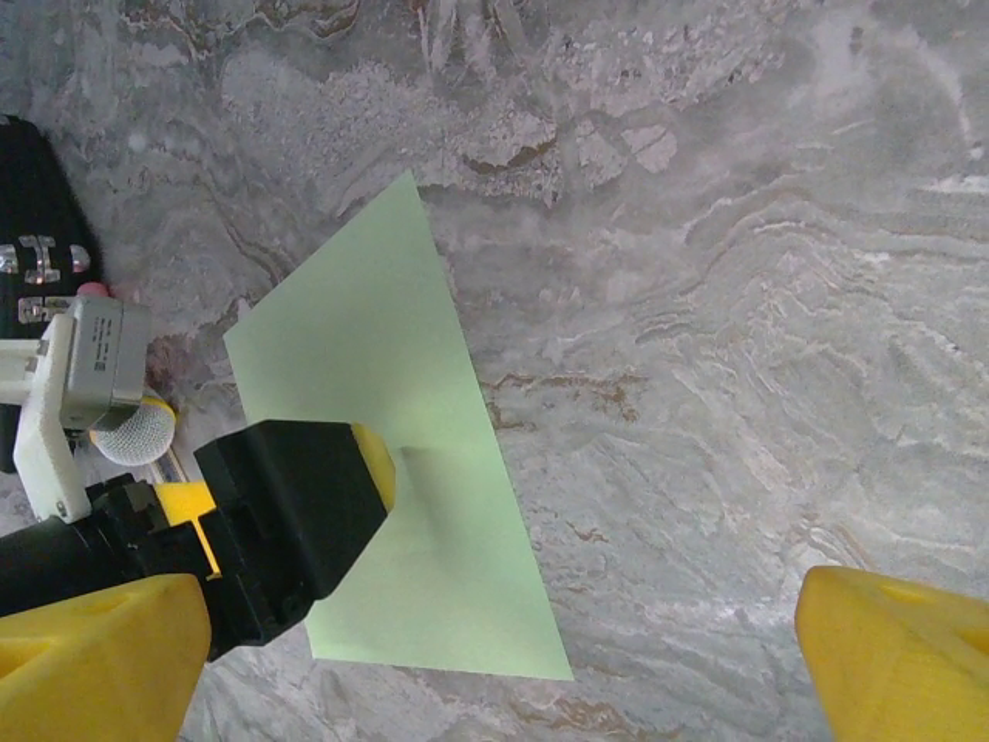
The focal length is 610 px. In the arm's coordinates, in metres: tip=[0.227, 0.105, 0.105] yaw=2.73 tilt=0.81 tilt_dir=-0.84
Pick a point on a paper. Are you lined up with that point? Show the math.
Paper: pixel (356, 340)
Spot straight below the gripper: (741, 467)
Gap right in the image ≈ -0.171 m
Gap up in the image ≈ 0.026 m
Image right, in the arm's axes = (cos(yaw), sin(yaw)) = (cos(2.73), sin(2.73)) = (-0.916, 0.400)
Image up, in the arm's axes = (-sin(yaw), cos(yaw)) = (-0.400, -0.916)
Move = gap right × image right + gap up × image up = -0.171 × (-0.916, 0.400) + 0.026 × (-0.400, -0.916) = (0.146, -0.092) m
New position = tip + move = (0.227, 0.105) + (0.146, -0.092) = (0.373, 0.013) m
Length of the move = √(0.146² + (-0.092)²) = 0.173 m
Lined up (within 0.02 m)? 0.173 ≥ 0.02, so no
